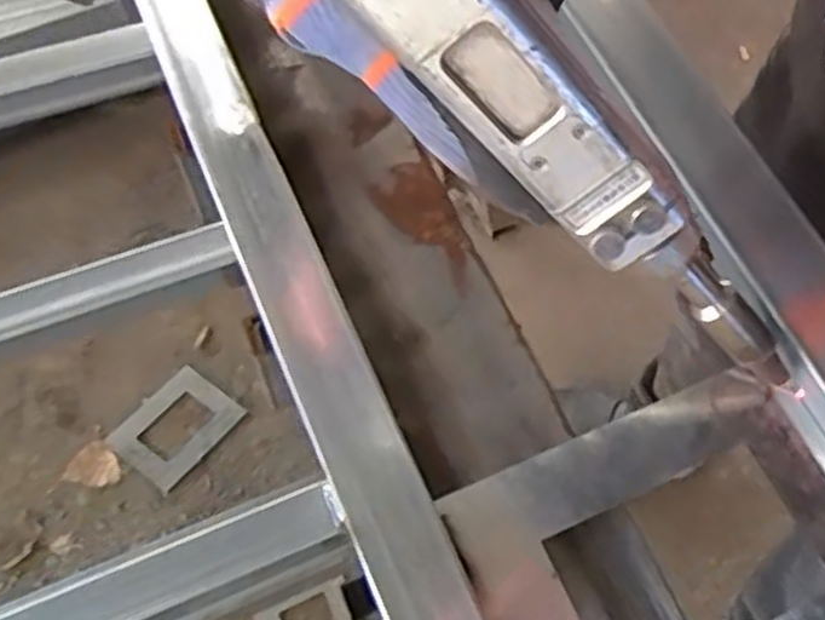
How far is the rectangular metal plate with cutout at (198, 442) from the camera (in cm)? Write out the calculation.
Opposite edges: (134, 468), (216, 387)
Actual span ≈ 16.1 cm
Apparent span = √((216 − 134)² + (468 − 387)²) = 115 px
Focal length ≈ 860 px
Depth = focal length × actual span / apparent span = 860 × 16.1 / 115 = 120.4 cm
